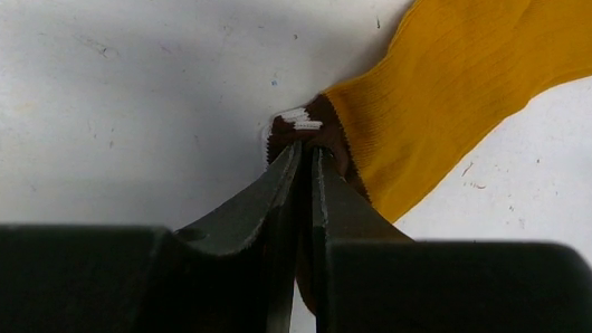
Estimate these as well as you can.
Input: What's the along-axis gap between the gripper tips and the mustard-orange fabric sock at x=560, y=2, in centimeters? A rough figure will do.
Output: 9
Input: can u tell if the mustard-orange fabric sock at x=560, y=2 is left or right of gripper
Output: right
